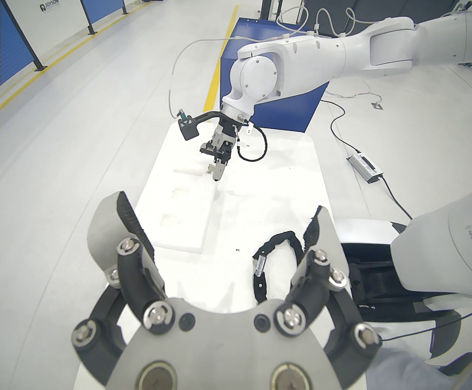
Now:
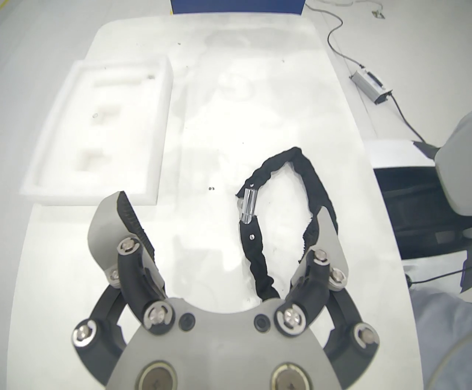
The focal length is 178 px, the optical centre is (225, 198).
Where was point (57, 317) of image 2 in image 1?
[132, 321]
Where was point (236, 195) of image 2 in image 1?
[253, 256]
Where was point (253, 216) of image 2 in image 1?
[262, 272]
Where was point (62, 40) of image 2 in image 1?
[120, 97]
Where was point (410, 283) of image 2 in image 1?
[381, 339]
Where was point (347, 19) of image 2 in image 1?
[349, 109]
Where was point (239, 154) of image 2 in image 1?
[257, 229]
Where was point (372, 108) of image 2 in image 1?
[365, 187]
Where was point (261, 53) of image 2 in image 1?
[276, 160]
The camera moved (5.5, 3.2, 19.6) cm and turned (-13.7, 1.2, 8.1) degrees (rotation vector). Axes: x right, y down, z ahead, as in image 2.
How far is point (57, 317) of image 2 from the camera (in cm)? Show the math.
Same point in image 1: (132, 321)
Lens distortion: too large to triangulate
Depth ≈ 22.0 cm
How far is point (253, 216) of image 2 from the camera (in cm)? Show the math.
Same point in image 1: (262, 272)
Lens distortion: small
With the camera's turn undone = (262, 272) rotated by (13.7, -1.2, -8.1) degrees = (262, 221)
Shift in x = 262 − 253 = 9 px, too small to triangulate
Depth ≈ 25.0 cm
